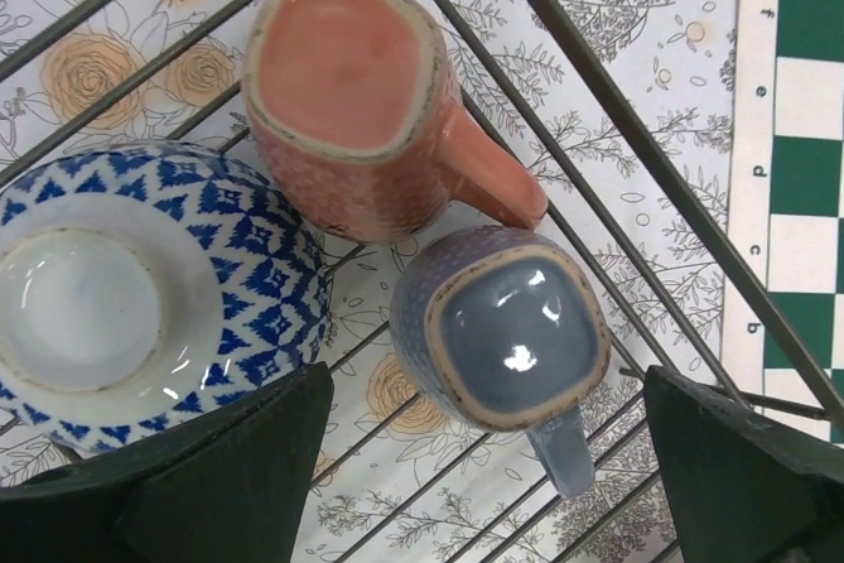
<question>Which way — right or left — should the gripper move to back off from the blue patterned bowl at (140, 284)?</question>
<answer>Right</answer>
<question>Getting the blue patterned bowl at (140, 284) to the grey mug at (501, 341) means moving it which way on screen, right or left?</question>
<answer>Right</answer>
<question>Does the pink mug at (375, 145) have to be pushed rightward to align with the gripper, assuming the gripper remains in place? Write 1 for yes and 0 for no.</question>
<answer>1</answer>
